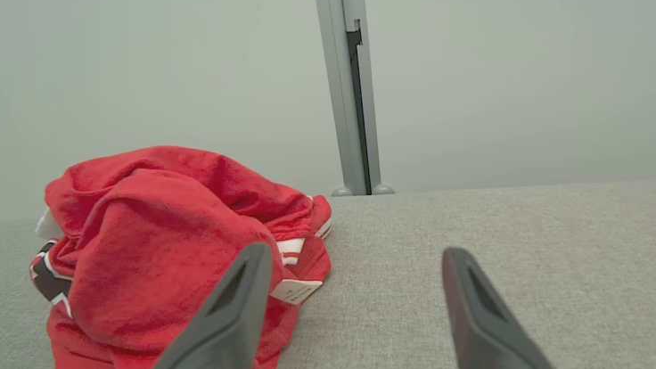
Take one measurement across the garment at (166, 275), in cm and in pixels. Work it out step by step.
Physical size ≈ 16.3 cm
Endpoints: (32, 279), (328, 271)
Apparent size = √((328 − 32)² + (279 − 271)²) = 296 px
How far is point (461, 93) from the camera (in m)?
0.622
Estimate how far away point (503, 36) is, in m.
0.576
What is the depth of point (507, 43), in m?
0.580
